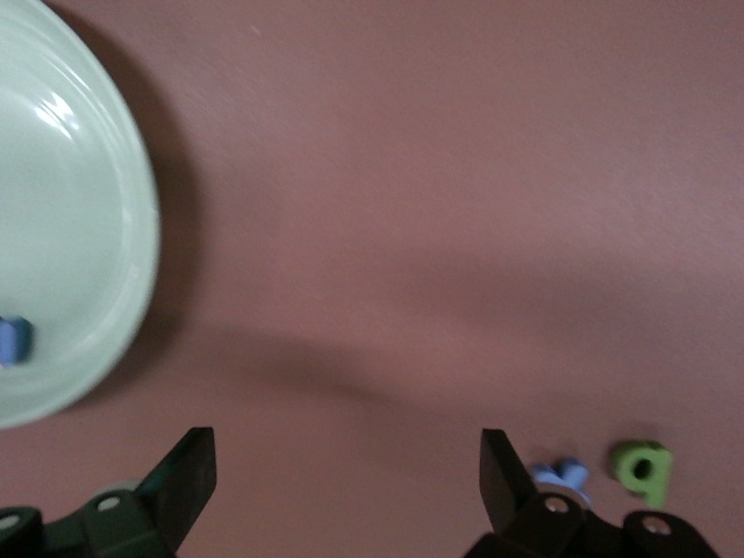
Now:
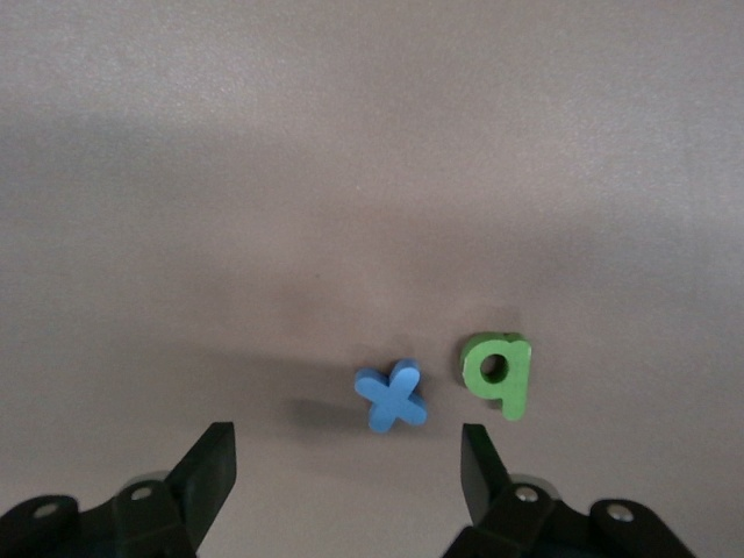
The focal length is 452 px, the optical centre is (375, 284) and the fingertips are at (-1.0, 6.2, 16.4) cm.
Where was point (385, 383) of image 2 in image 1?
[558, 475]
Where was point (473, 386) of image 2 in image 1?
[625, 481]
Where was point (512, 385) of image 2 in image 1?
[655, 482]
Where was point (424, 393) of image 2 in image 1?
[584, 483]
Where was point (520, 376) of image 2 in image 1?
[662, 476]
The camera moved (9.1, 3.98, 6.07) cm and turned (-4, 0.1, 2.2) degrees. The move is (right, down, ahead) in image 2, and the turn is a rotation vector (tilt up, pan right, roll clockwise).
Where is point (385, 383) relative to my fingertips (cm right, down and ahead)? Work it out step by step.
Match in image 1: (558, 475)
Lens distortion: small
Without the rotation = (558, 475) rotated by (4, -0.1, -2.2) degrees = (559, 432)
Disparity in x = 559 - 385 = 174 px
Pixels from centre = 559 - 375 = 184 px
Depth = (focal length × move right - pixels from centre × move ahead) / disparity = (452 × 9.1 - 184 × 6.07) / 174 = (4113.2 - 1116.88) / 174 = 2996.32 / 174 = 17.2 cm
Right of the camera = (x - centre x) × depth / focal length = (385 - 375) × 17.2 / 452 = 0.4 cm
Down from the camera = (y - centre y) × depth / focal length = (383 - 284) × 17.2 / 452 = 3.8 cm
From the fingertips = (right, down, depth) - fingertips = (0.4, 3.8, 17.2) - (-1.0, 6.2, 16.4) = (1.4, -2.4, 0.8) cm
Between the fingers? no
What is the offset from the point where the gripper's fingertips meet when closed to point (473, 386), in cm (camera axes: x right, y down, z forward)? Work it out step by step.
Match in image 1: (625, 481)
Lens distortion: small
Without the rotation = (625, 481) rotated by (4, -0.1, -2.2) degrees = (624, 435)
Disparity in x = 624 - 473 = 151 px
Pixels from centre = 624 - 375 = 249 px
Depth = (focal length × move right - pixels from centre × move ahead) / disparity = (452 × 9.1 - 249 × 6.07) / 151 = (4113.2 - 1511.43) / 151 = 2601.77 / 151 = 17.2 cm
Right of the camera = (x - centre x) × depth / focal length = (473 - 375) × 17.2 / 452 = 3.7 cm
Down from the camera = (y - centre y) × depth / focal length = (386 - 284) × 17.2 / 452 = 3.9 cm
From the fingertips = (right, down, depth) - fingertips = (3.7, 3.9, 17.2) - (-1.0, 6.2, 16.4) = (4.7, -2.3, 0.8) cm
Between the fingers? no
